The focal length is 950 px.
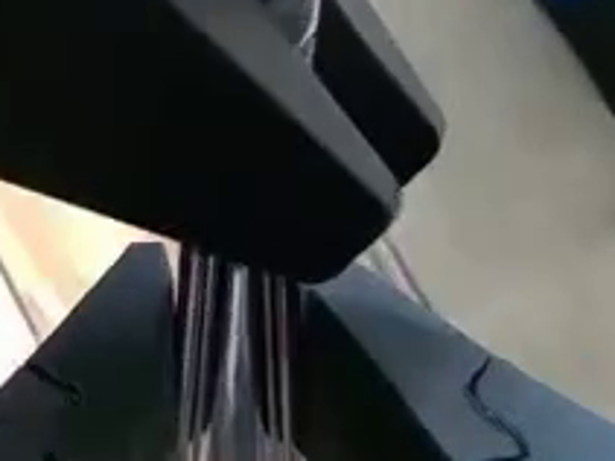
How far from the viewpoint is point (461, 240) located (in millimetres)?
2023

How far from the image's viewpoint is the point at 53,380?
72 mm

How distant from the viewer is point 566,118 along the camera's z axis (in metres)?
2.50

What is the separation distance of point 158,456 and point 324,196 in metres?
0.03

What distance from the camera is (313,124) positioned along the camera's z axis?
0.263ft

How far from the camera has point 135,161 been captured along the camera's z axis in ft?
0.27

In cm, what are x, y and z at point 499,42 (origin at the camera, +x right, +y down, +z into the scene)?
(47.1, -47.5, 245.0)

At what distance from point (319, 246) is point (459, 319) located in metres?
1.85

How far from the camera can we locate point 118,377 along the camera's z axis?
0.07 m

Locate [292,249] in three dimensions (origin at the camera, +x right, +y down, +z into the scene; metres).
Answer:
(-0.002, 0.002, 0.088)

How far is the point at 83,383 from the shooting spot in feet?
0.23

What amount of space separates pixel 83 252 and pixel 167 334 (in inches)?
13.55

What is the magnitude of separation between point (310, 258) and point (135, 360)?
0.79 inches

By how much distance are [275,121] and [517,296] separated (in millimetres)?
2038

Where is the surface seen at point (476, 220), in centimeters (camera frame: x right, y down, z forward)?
(34.3, -2.7, 208.2)

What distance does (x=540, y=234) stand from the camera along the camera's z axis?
2.22m

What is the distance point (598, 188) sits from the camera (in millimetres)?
2449

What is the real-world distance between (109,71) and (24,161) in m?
0.01
